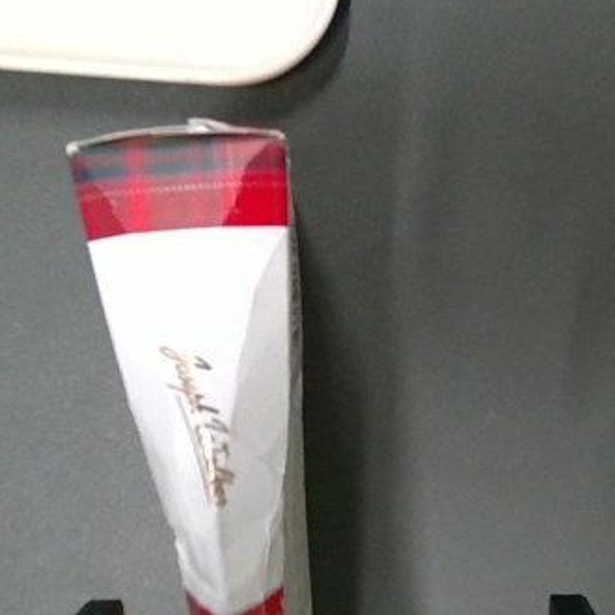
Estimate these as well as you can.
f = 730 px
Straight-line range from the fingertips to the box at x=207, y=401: 0.06 m.
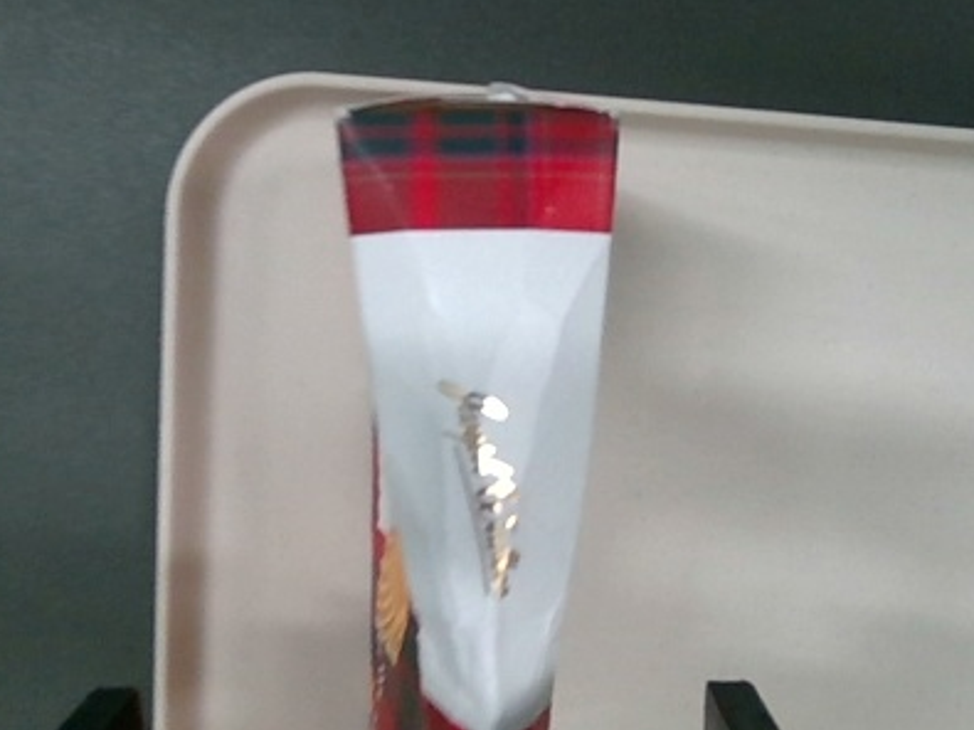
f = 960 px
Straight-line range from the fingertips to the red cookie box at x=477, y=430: 0.06 m.
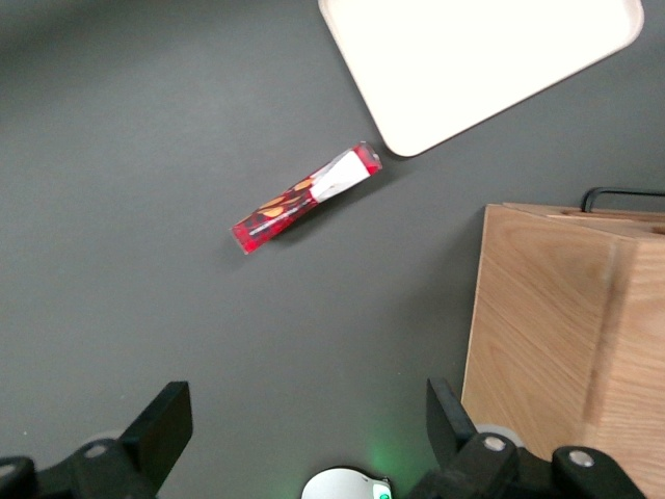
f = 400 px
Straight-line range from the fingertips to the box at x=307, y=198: 0.37 m.
